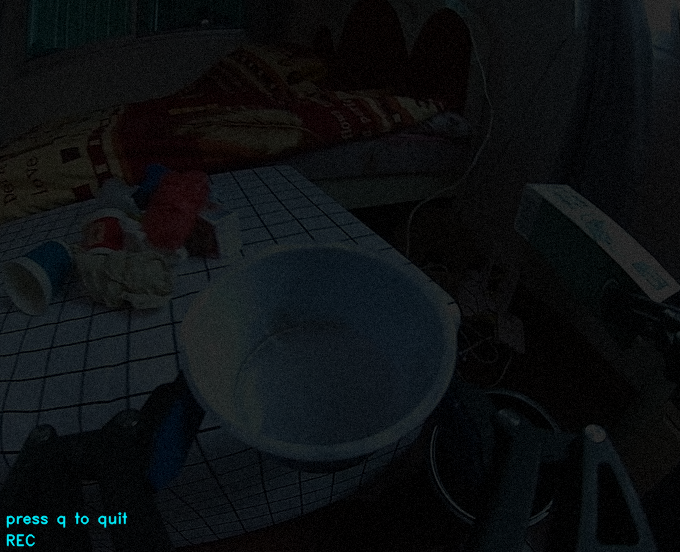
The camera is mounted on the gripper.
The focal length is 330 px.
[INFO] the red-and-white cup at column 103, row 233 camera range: 29 centimeters.
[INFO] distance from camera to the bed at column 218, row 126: 64 centimeters.
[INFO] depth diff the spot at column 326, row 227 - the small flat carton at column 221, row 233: 10 centimeters.
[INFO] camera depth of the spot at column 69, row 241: 38 centimeters.
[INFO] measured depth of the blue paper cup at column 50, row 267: 25 centimeters.
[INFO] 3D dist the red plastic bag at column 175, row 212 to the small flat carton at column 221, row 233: 6 centimeters.
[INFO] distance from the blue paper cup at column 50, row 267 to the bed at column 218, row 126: 51 centimeters.
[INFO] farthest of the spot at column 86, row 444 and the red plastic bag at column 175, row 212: The red plastic bag at column 175, row 212.
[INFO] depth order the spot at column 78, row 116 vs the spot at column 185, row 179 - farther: The spot at column 78, row 116.
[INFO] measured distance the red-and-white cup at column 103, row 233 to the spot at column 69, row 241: 18 centimeters.
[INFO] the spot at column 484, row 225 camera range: 111 centimeters.
